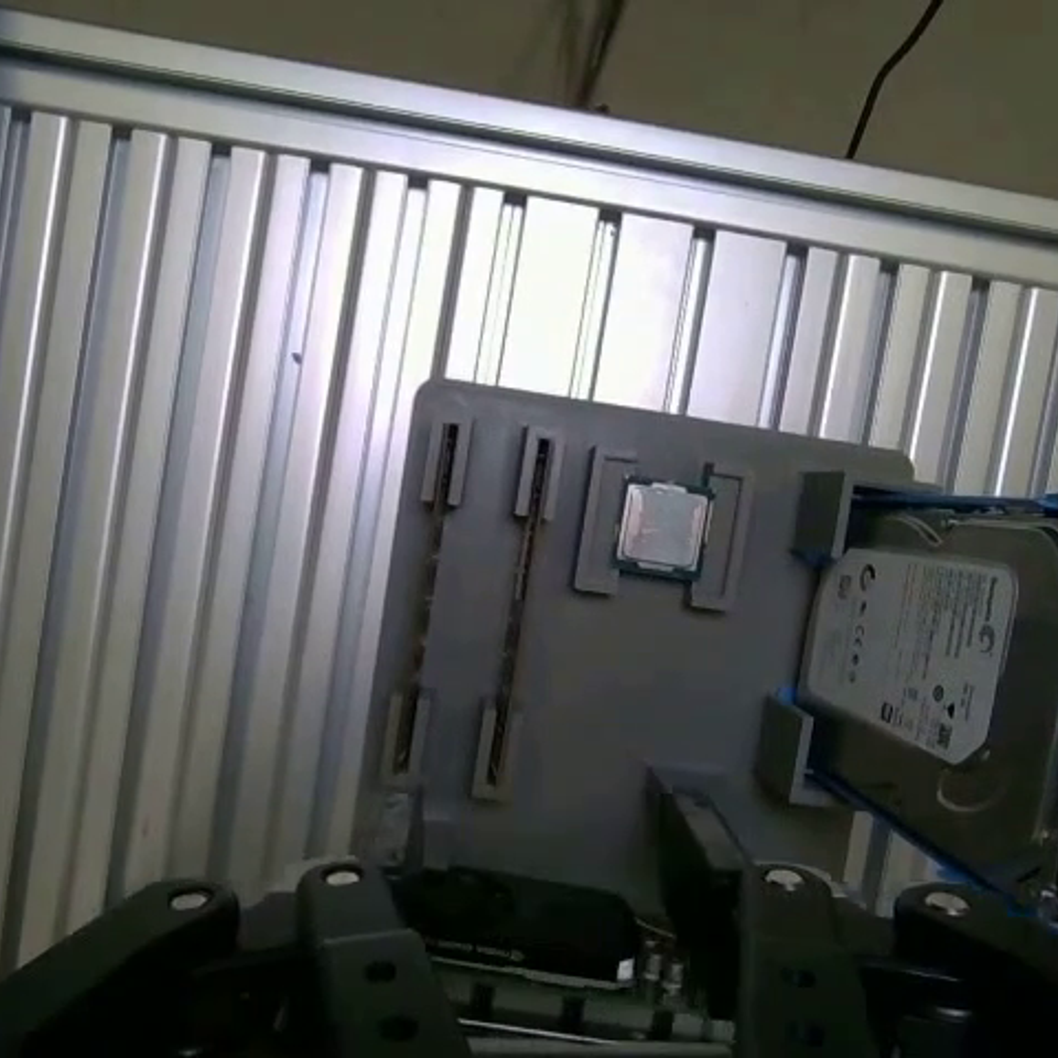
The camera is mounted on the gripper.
Tell me how far into the scene the grey parts holder sits, measured from the camera.
=> 0.353 meters
Would the processor chip @ 662,516 go between two walls 0.06 meters apart? (Y/N)
=> Y
Q: distance between the grey parts holder @ 607,671 and the processor chip @ 662,516?
=> 0.066 meters
